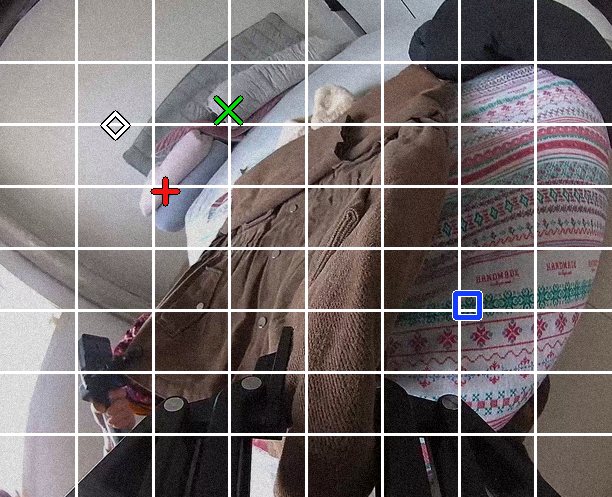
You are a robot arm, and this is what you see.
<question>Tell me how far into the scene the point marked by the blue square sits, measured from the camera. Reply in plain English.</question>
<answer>Relative to the camera, the point marked by the blue square sits at a depth of 0.19 metres.</answer>
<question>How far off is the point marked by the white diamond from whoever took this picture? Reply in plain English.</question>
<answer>The range from the camera to the point marked by the white diamond is 1.44 metres.</answer>
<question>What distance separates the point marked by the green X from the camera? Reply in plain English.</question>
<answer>The point marked by the green X is at a depth of 1.33 metres.</answer>
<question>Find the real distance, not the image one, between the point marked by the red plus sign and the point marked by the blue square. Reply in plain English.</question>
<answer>A string stretched from the point marked by the red plus sign to the point marked by the blue square would measure 1.55 metres.</answer>
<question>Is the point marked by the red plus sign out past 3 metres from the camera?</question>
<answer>No</answer>
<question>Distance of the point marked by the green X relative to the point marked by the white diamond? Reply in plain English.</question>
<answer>The Euclidean distance from the point marked by the white diamond to the point marked by the green X measures 1.06 metres.</answer>
